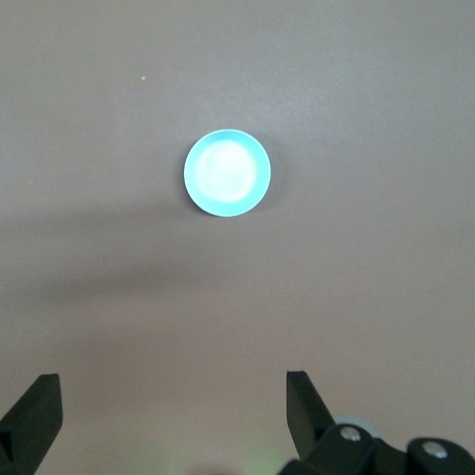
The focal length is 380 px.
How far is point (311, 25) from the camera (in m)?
0.532
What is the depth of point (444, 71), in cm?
54.3
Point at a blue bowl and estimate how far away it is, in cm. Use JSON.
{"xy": [227, 168], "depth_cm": 57.2}
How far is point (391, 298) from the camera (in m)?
0.614
